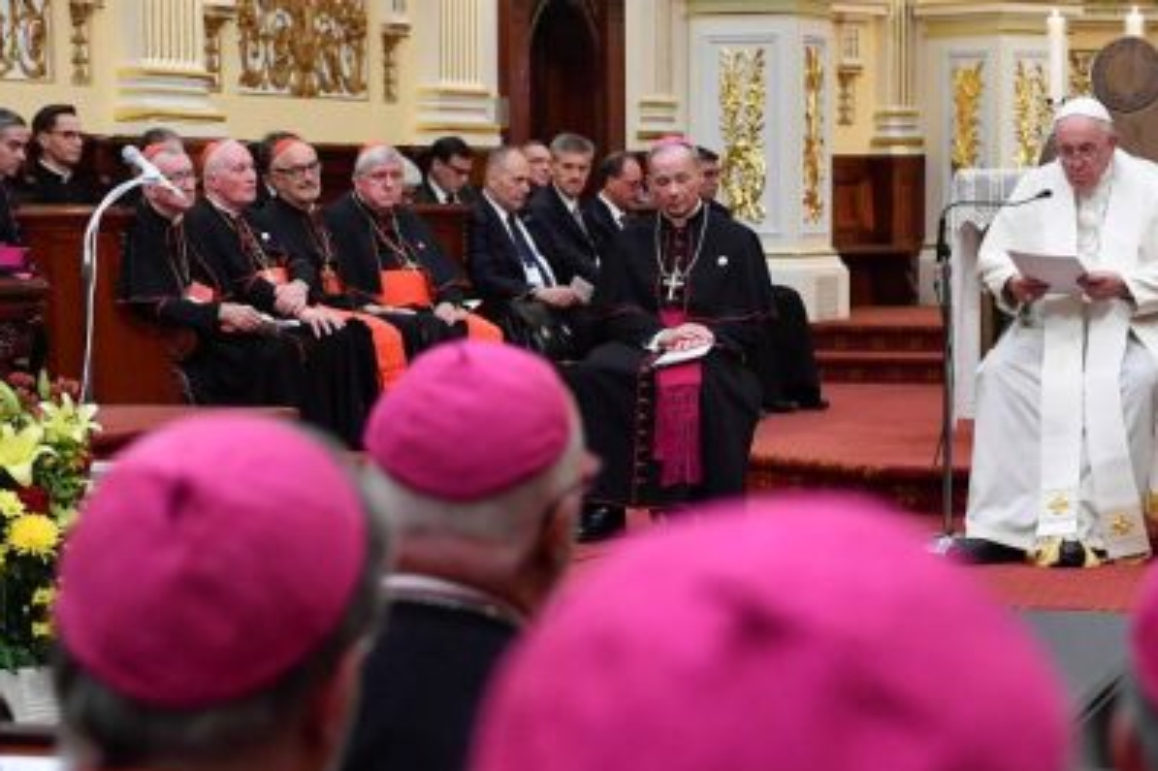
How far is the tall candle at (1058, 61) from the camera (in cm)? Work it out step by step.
Opposite edges: (1057, 8), (1059, 102)
Actual size: about 37.4 cm
Apparent size = sqrt((1059 - 1057)^2 + (102 - 8)^2) = 94 px
Focal length: about 2910 px
Depth = focal length * actual size / apparent size = 2910 * 37.4 / 94 = 1157.8 cm
